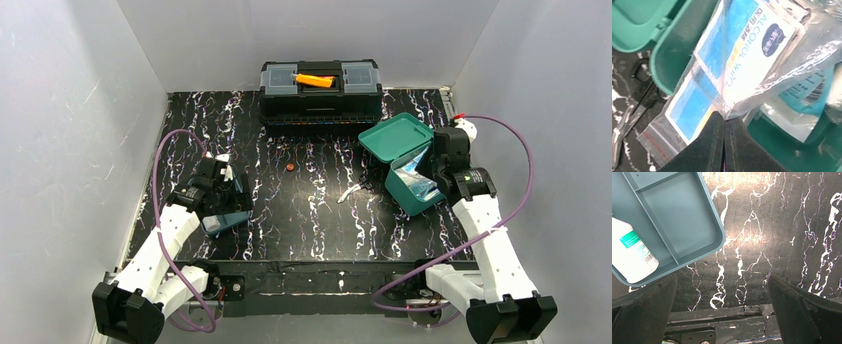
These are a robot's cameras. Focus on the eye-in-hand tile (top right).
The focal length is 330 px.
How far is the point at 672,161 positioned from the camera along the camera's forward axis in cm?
8.8

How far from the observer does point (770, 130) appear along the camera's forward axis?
308 mm

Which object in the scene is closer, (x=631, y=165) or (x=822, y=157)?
(x=822, y=157)

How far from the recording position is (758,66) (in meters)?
0.15

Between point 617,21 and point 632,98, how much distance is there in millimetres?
125

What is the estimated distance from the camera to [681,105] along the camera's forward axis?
0.18m

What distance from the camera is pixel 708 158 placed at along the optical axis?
0.09 metres

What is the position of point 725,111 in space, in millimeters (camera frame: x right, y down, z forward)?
(-1, 11, 142)

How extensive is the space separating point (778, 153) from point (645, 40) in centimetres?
14.7

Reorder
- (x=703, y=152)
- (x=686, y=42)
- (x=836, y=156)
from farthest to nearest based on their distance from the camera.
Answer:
(x=686, y=42) → (x=836, y=156) → (x=703, y=152)

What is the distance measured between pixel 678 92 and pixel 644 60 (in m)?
0.21

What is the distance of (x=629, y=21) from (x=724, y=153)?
213mm

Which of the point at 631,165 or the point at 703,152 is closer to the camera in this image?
the point at 703,152

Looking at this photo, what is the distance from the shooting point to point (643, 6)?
0.934 feet

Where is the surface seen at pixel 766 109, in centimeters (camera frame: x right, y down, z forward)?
(3.5, 2.1, 29.6)

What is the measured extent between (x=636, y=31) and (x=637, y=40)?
0.01 meters

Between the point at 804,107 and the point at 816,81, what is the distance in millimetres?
29

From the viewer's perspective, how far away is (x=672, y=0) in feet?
0.81

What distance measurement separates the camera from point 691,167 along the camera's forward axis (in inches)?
3.27

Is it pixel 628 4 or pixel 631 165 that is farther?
pixel 631 165

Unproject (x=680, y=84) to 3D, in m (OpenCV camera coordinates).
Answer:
(-0.026, -0.001, 0.187)

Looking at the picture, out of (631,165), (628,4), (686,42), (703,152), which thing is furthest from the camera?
(631,165)

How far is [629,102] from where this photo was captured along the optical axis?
387 mm
